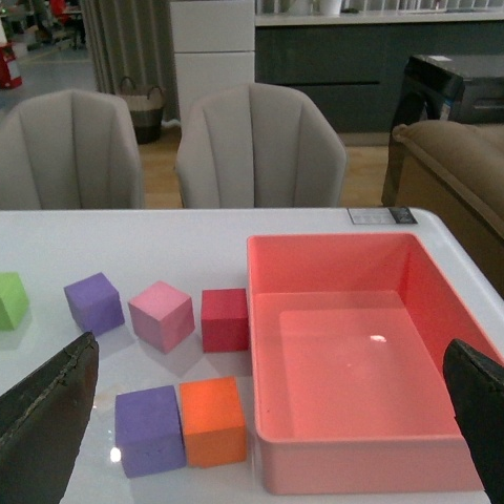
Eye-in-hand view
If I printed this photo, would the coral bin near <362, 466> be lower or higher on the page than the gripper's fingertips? The coral bin near <362, 466> is lower in the photo.
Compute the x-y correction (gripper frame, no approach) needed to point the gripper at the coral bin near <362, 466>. Go 4.0 in to the right and 10.8 in down.
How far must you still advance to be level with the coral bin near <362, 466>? 5.9 in more.
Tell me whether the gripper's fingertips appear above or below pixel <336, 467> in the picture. The gripper's fingertips appear above pixel <336, 467> in the picture.
